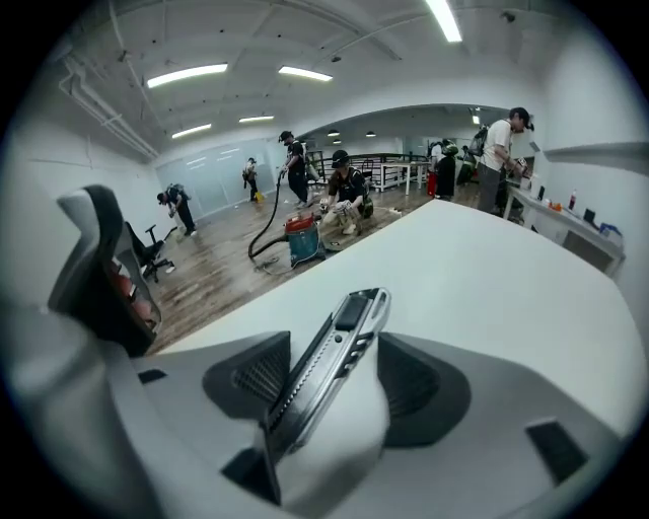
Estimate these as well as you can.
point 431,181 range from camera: 125.6 in
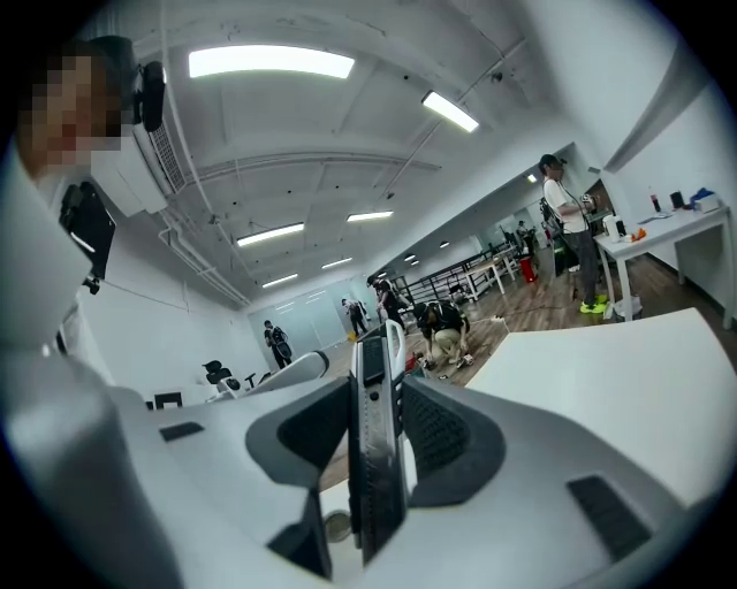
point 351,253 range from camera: 235.6 in
